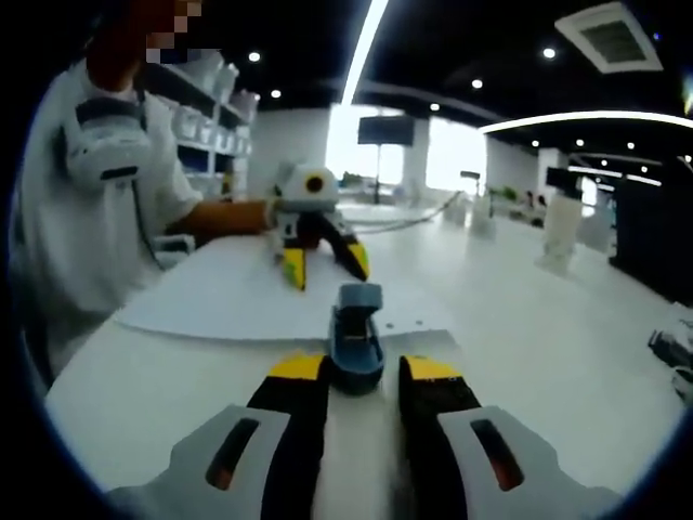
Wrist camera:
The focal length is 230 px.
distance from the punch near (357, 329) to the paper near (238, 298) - 14 cm
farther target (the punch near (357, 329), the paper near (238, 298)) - The paper
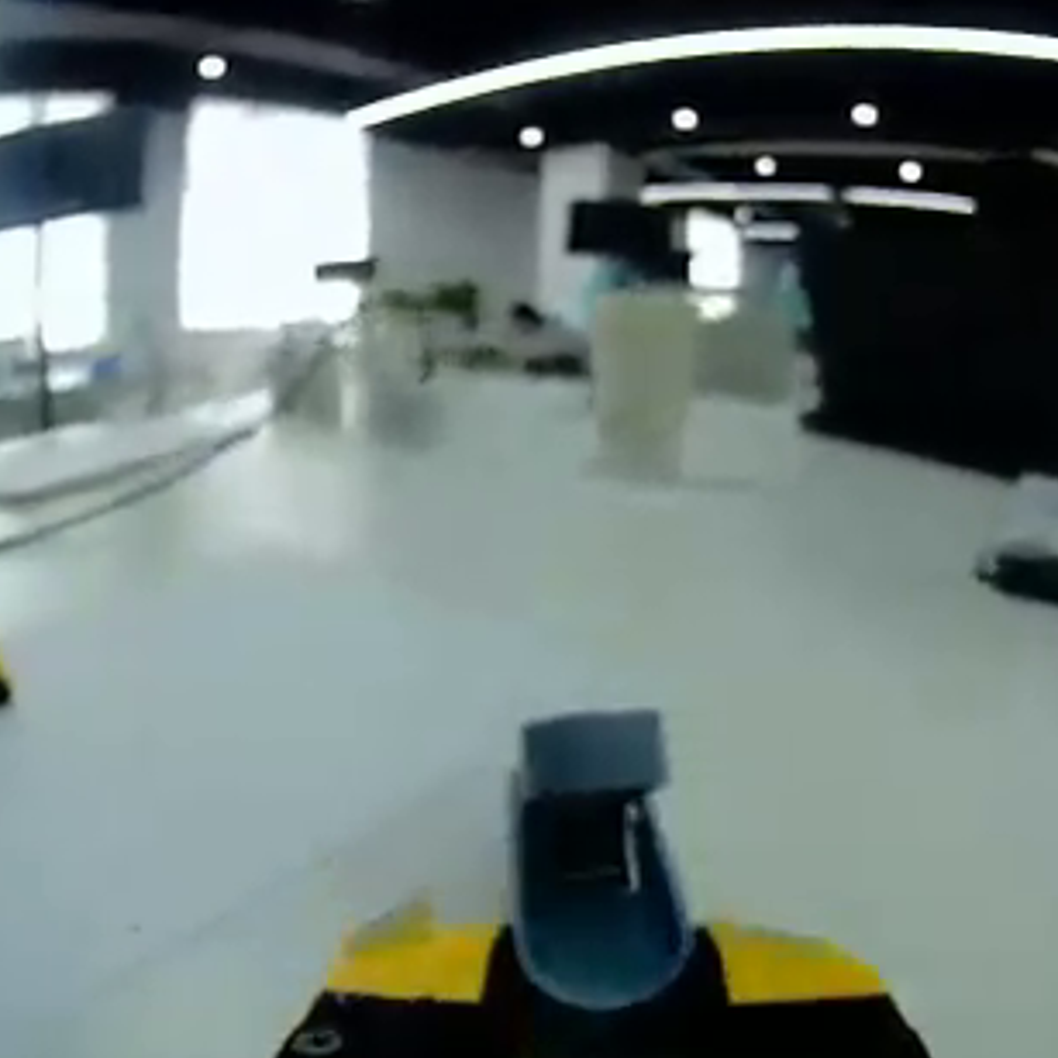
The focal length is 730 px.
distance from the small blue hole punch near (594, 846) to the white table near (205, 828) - 10 cm
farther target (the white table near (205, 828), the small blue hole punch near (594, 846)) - The white table
